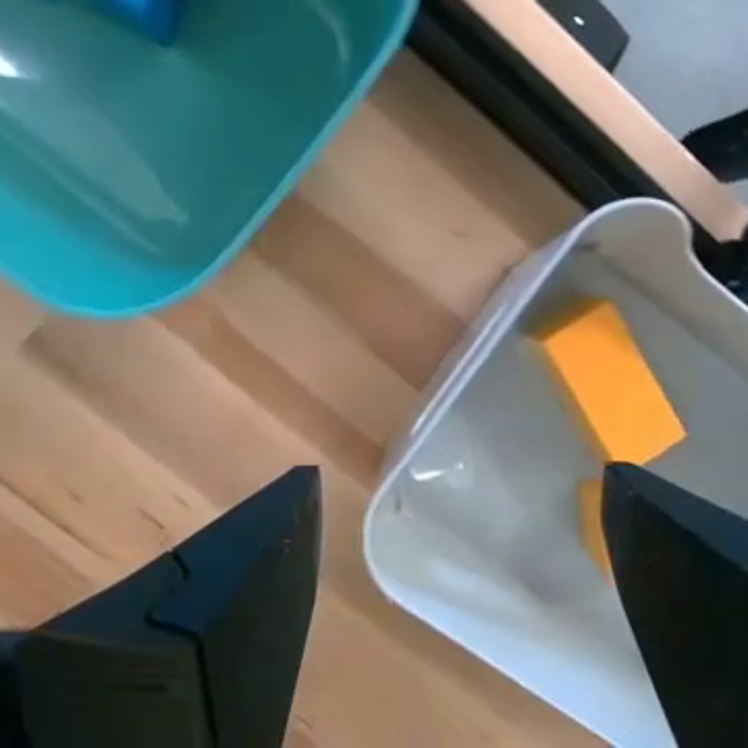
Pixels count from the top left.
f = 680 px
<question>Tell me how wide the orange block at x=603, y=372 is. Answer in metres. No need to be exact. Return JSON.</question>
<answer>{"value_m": 0.03}</answer>
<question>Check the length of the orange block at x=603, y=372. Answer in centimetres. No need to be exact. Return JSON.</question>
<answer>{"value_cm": 6}</answer>
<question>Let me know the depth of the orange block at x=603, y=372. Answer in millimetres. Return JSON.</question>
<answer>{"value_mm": 245}</answer>
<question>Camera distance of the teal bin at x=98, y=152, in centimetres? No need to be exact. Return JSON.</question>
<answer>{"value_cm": 25}</answer>
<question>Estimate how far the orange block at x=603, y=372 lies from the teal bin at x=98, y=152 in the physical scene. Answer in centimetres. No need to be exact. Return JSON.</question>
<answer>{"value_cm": 20}</answer>
